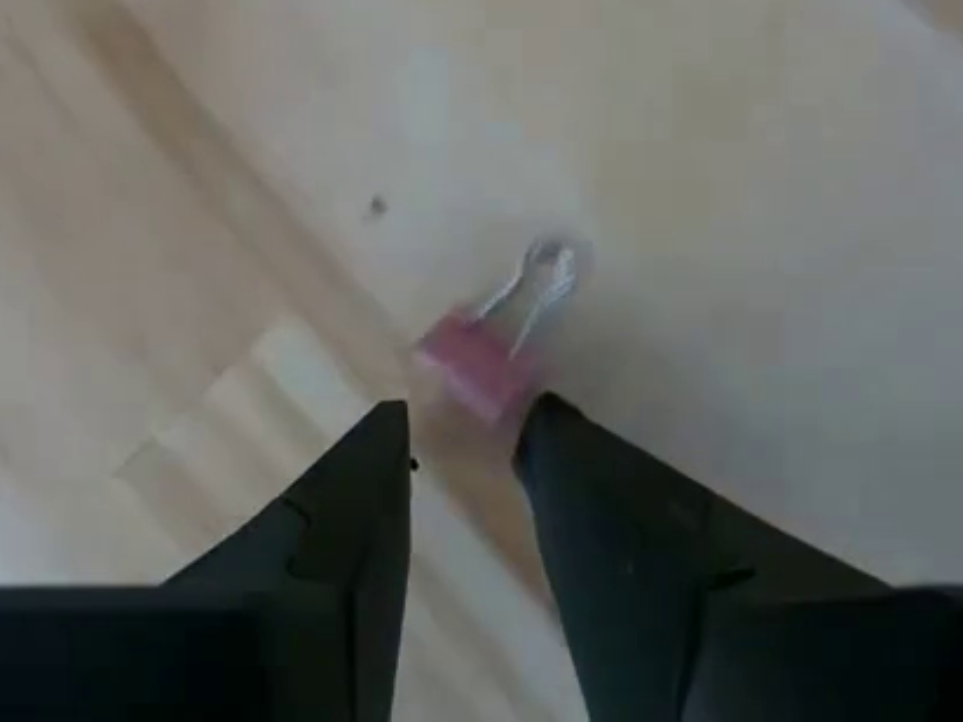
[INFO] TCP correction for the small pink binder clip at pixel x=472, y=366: 3 mm left, 13 mm up
